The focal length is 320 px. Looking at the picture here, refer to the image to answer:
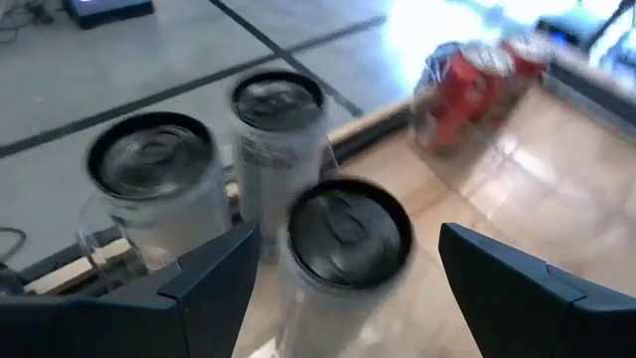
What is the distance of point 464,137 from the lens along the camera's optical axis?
1.174 ft

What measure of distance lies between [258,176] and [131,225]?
0.241 feet

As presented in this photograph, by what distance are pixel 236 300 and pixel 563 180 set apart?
1.517 ft

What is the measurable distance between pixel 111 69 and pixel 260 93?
195.5 cm

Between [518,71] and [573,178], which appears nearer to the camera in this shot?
[518,71]

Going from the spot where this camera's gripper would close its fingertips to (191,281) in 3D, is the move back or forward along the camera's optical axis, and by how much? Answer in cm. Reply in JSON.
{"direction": "back", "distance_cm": 4.5}

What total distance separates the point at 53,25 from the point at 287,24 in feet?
4.608

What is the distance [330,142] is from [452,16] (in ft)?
9.533

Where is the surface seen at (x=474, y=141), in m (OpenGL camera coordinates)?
(0.179, 0.047, -0.375)

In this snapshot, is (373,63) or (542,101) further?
(373,63)

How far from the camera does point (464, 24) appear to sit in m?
2.624

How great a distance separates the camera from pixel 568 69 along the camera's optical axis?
1.855 ft

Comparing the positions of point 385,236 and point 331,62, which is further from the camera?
point 331,62

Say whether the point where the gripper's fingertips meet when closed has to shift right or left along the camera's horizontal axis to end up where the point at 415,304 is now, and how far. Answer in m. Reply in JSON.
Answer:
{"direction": "right", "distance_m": 0.073}

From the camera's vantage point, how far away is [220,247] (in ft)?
0.272

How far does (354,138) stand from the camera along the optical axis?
1.246ft

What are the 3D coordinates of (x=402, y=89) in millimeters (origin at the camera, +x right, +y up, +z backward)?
(487, 553, -1914)

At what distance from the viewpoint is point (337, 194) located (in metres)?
0.143

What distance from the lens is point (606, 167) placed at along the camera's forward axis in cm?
43.2

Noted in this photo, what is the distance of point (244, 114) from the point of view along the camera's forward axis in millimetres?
171

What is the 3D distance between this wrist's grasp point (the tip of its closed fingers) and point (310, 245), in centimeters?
2.3

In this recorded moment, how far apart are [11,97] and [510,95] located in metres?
2.040

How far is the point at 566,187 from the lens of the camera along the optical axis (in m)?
0.399

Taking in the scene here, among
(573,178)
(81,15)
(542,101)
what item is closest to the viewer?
(573,178)

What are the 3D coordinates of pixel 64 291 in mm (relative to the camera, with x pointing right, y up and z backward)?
(-192, -82, -238)

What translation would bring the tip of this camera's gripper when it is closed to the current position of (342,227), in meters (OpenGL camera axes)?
(-0.001, 0.000, -0.024)

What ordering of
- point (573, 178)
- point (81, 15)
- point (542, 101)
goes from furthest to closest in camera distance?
point (81, 15), point (542, 101), point (573, 178)
